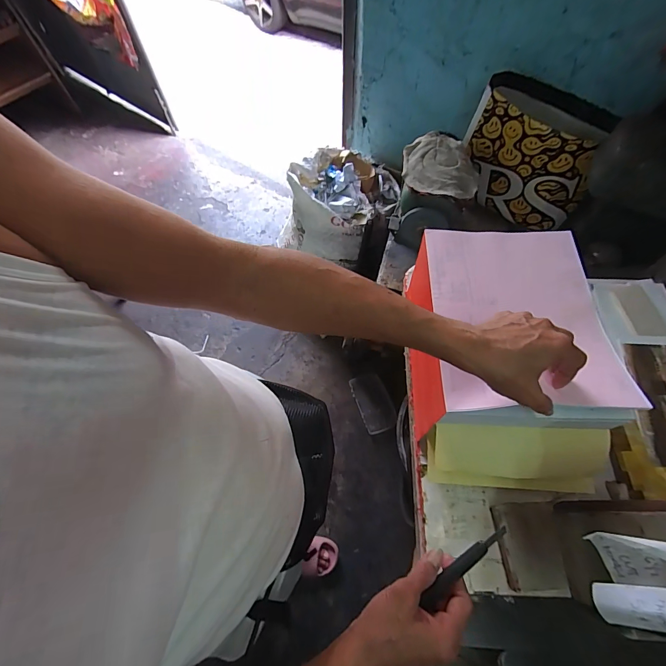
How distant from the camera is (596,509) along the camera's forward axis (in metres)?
0.342

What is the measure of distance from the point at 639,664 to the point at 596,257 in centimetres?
76.0

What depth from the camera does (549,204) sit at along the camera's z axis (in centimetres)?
95.3

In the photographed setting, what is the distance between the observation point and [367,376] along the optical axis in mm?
1504

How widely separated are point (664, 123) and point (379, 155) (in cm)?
87.6

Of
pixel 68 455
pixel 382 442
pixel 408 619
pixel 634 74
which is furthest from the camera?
pixel 382 442

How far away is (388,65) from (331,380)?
1159 millimetres

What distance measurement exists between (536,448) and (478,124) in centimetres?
84.6

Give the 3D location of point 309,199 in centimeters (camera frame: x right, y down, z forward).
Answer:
(-7.9, -45.4, 118.8)

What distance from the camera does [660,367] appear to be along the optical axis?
1.879 ft

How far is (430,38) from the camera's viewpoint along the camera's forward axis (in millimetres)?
953

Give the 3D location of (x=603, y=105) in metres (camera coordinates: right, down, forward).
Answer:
(0.659, -0.553, 0.853)

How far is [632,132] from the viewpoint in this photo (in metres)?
0.700

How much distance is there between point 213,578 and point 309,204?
1114 mm

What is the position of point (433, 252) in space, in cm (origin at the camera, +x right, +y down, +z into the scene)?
(15.0, -12.0, 52.2)

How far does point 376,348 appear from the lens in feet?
4.355

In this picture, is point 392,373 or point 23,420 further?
point 392,373

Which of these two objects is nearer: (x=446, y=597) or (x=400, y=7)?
(x=446, y=597)

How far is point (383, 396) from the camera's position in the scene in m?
1.466

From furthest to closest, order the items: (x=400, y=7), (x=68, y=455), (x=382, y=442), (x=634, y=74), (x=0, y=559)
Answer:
(x=382, y=442), (x=400, y=7), (x=634, y=74), (x=68, y=455), (x=0, y=559)

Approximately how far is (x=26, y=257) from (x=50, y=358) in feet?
0.166

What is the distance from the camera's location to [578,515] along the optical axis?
0.359 metres
